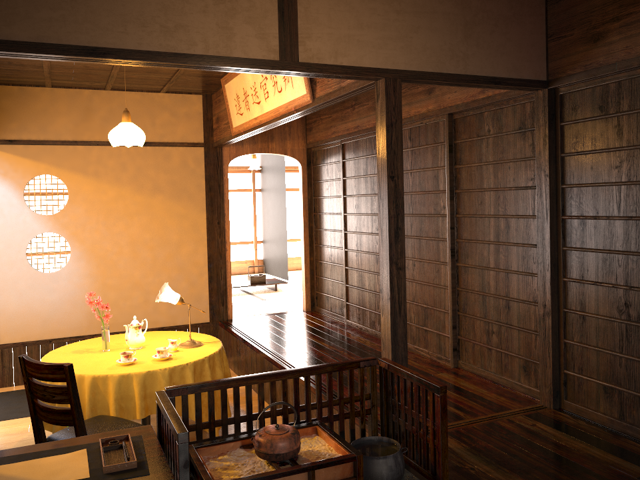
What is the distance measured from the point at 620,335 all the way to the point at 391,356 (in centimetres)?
131

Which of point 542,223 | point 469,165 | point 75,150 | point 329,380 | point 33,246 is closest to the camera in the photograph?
point 329,380

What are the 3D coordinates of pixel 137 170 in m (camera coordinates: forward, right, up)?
(6.39, -1.99, 0.75)

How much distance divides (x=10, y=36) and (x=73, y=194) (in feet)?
12.9

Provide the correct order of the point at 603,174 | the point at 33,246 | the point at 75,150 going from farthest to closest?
the point at 33,246 → the point at 75,150 → the point at 603,174

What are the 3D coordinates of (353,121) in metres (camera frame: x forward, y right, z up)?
(6.03, 0.34, 1.22)

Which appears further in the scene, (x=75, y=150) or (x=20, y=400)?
(x=75, y=150)

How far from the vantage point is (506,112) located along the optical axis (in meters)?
4.07

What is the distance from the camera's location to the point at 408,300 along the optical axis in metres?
5.27

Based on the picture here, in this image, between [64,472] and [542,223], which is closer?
[64,472]

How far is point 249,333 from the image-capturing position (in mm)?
6159

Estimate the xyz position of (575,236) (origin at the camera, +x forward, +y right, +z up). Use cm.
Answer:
(359, 155, 2)

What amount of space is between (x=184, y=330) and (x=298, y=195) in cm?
999

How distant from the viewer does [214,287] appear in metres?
6.80

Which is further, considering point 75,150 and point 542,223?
point 75,150

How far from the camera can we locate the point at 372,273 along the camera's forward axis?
19.1 feet

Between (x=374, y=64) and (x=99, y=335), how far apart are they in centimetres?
457

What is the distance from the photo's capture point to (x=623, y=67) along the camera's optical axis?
3134mm

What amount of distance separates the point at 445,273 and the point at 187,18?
2.90 meters

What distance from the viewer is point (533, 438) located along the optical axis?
3.31 meters

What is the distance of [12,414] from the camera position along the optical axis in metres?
5.18

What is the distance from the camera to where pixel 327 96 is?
3.83 metres

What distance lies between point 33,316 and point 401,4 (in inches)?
192
